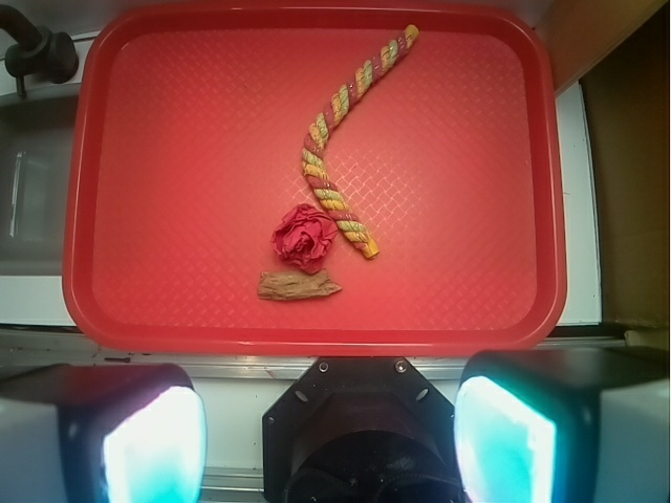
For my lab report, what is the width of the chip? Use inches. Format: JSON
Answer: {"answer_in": 0.8}
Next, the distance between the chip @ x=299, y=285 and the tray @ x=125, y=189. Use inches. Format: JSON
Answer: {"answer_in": 6.8}
